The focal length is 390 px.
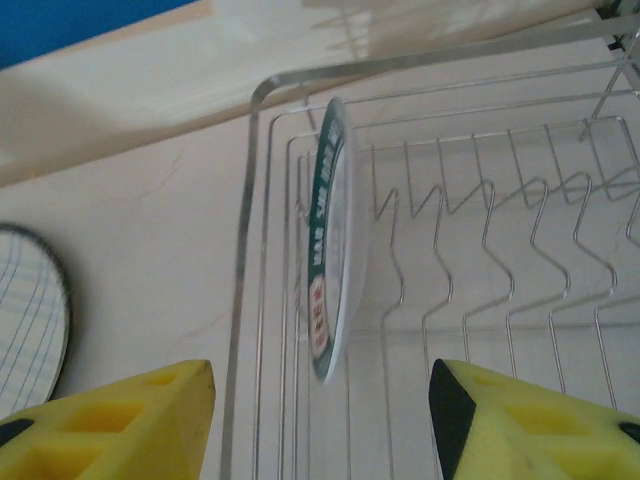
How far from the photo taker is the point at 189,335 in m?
0.36

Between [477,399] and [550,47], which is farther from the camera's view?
[550,47]

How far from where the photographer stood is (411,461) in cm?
29.1

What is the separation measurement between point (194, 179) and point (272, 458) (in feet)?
0.93

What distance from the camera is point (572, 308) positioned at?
304mm

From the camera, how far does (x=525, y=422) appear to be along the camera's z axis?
71 millimetres

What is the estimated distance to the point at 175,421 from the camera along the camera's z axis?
2.83 inches

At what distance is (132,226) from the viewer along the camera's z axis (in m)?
0.42

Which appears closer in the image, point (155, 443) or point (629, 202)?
point (155, 443)

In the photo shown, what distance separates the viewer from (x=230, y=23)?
1.159ft

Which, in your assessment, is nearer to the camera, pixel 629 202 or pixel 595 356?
pixel 595 356

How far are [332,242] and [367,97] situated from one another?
188mm

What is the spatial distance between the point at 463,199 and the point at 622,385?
0.18 metres

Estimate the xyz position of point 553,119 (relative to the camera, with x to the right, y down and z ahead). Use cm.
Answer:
(21.9, -11.2, 36.3)

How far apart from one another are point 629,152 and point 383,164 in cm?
21.1

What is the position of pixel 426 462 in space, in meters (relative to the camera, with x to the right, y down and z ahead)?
(0.080, 0.165, 0.289)

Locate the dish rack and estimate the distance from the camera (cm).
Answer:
(480,250), 33.4 cm

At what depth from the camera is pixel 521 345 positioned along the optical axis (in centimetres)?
30.3
